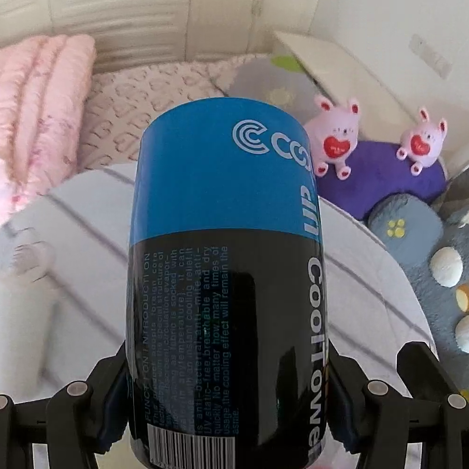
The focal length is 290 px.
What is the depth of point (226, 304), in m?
0.07
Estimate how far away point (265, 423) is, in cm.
6.6
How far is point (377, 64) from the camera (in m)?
1.03
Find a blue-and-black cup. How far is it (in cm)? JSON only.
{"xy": [227, 284], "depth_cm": 7.2}
